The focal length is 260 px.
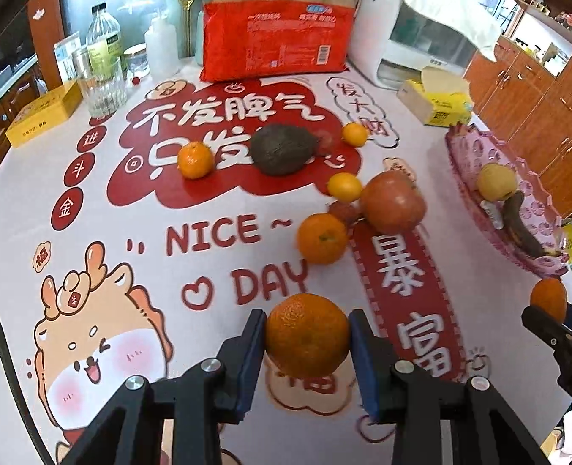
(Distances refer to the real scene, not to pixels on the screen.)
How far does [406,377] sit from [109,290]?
24.6 centimetres

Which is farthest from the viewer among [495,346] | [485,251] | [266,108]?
[266,108]

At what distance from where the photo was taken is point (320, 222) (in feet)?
0.707

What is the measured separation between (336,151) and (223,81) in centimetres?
25.3

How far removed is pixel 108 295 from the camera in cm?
19.7

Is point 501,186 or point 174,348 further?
point 501,186

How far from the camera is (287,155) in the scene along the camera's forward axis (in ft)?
0.839

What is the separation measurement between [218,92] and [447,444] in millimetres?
559

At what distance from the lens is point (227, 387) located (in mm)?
66

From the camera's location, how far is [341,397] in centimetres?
17.8

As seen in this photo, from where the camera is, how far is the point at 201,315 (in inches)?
7.95

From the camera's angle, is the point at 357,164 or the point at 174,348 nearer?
the point at 174,348

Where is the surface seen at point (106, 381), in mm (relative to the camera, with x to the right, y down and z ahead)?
(-160, 124, 157)

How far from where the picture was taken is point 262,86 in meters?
0.395

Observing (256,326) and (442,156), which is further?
(442,156)

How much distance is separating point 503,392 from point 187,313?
35.5cm

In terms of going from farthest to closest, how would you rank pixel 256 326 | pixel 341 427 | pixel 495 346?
pixel 495 346
pixel 341 427
pixel 256 326

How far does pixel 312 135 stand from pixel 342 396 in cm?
26.5

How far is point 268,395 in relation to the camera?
0.175m

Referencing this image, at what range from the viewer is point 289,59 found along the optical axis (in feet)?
1.286

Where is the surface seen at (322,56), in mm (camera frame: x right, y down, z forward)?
(63, -337, 410)

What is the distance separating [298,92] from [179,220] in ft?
0.980

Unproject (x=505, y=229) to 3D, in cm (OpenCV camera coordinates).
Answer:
(32.9, -1.2, 29.0)
